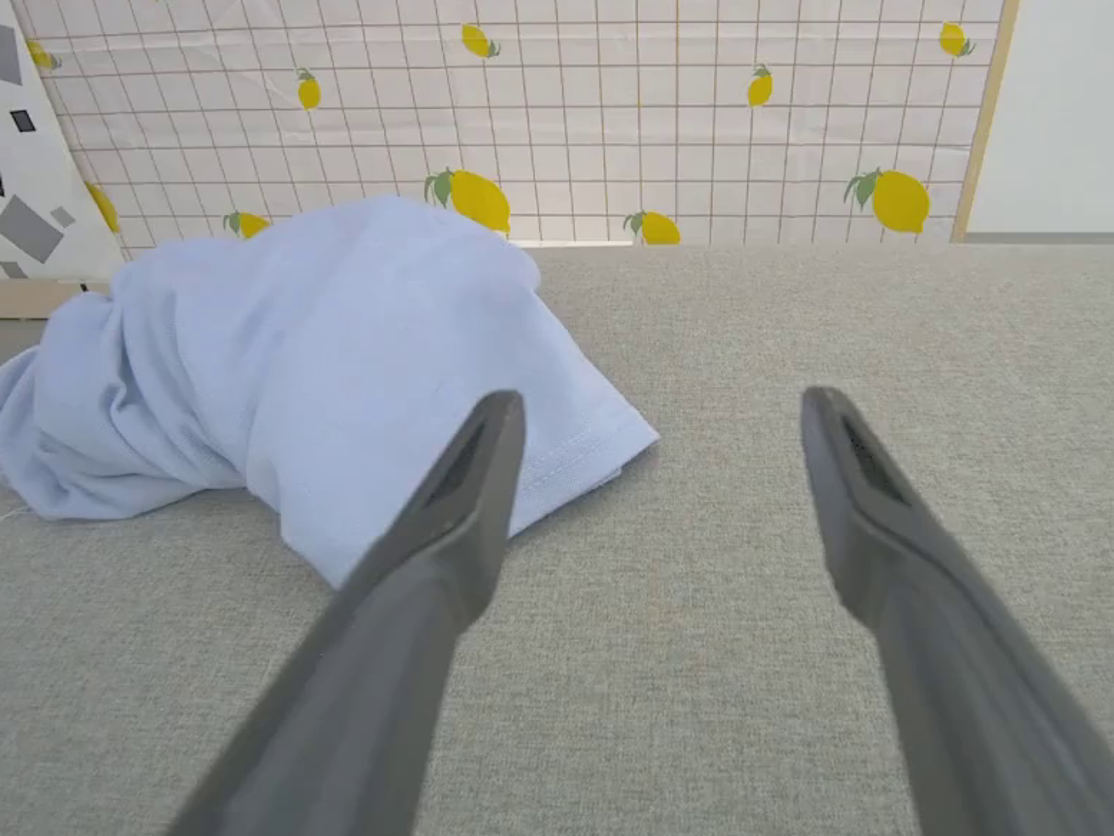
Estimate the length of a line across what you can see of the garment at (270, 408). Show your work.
Actual span ≈ 24.5 cm
Edges: (2, 483), (564, 327)
Span in the image = √((564 − 2)² + (483 − 327)²) = 583 px
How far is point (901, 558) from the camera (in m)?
0.075
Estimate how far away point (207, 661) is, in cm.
22.7
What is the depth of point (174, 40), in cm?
89.5
